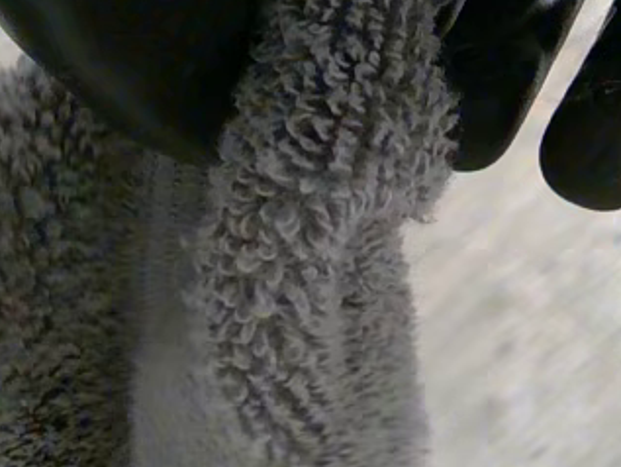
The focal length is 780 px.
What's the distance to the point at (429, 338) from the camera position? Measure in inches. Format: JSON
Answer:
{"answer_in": 23.9}
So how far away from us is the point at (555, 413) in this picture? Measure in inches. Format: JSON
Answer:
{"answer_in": 22.5}
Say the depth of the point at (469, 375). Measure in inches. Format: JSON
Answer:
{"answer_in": 23.3}
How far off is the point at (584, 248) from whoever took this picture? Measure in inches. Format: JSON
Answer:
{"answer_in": 23.9}
